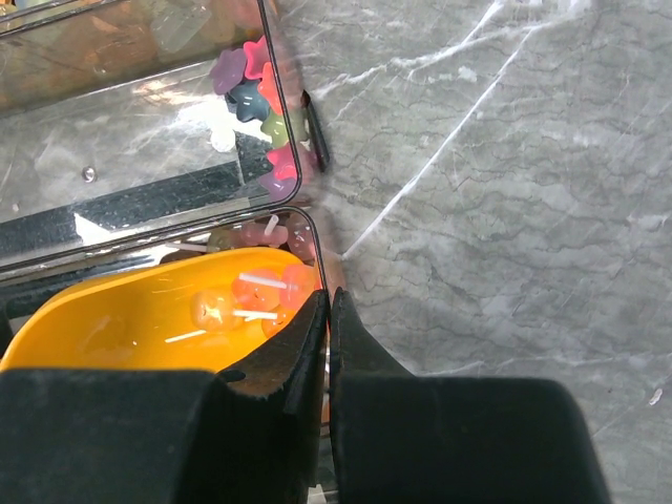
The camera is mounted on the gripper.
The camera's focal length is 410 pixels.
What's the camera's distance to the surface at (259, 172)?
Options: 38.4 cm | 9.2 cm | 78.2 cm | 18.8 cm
18.8 cm

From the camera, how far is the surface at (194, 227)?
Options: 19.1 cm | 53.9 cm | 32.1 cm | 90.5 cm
19.1 cm

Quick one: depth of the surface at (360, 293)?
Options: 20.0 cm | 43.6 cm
20.0 cm

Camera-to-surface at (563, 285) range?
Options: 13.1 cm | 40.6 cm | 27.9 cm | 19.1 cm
19.1 cm

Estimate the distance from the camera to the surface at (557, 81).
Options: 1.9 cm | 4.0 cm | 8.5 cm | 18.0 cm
18.0 cm

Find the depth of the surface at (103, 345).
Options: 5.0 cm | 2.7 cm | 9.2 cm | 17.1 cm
17.1 cm

